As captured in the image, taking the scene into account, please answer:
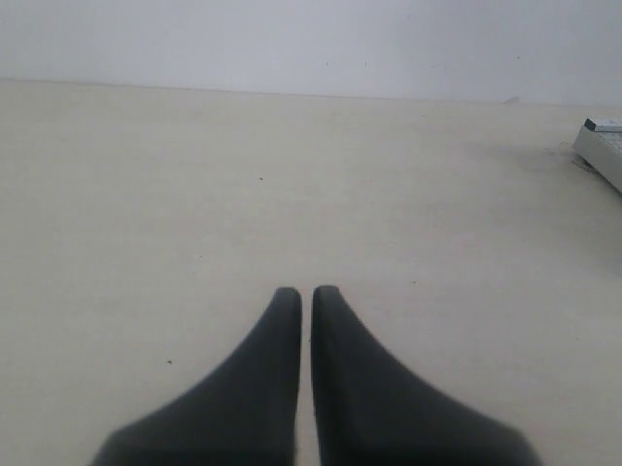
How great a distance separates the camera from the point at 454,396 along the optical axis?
29.8 centimetres

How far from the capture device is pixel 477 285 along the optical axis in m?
0.381

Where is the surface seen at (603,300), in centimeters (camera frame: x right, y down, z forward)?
(23.0, 7.0, 37.8)

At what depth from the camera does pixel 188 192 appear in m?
0.462

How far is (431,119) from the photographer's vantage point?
0.637m

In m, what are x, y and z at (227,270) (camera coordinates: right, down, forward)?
(-0.064, 0.047, 0.378)

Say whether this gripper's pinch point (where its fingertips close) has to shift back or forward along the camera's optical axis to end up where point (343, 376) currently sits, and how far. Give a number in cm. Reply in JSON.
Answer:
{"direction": "back", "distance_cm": 4.4}

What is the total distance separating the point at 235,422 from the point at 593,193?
1.799ft

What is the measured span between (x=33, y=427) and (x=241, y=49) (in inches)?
19.59

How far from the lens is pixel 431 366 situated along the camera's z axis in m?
0.315

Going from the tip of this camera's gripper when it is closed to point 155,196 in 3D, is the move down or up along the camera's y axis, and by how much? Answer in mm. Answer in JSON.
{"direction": "up", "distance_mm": 46}

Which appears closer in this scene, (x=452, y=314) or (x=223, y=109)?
(x=452, y=314)

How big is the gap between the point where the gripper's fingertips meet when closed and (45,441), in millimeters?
222

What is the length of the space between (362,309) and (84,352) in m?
0.189

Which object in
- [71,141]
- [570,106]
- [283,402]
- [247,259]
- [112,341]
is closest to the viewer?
[283,402]

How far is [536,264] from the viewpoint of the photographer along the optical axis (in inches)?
16.07

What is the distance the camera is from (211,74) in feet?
2.140

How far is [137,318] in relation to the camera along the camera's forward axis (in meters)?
0.333

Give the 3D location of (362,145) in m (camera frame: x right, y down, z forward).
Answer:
(0.064, -0.079, 0.568)

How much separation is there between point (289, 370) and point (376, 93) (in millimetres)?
639

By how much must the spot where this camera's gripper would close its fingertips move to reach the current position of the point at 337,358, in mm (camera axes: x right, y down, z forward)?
(3, -7, -38)

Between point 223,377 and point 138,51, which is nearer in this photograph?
point 223,377

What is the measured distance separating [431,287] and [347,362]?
1.020ft

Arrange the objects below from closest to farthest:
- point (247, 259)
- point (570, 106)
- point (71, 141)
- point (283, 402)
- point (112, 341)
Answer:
point (283, 402), point (112, 341), point (247, 259), point (71, 141), point (570, 106)

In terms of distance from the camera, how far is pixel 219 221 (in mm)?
428

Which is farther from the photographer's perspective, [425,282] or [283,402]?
[425,282]

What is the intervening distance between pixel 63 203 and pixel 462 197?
0.381 metres
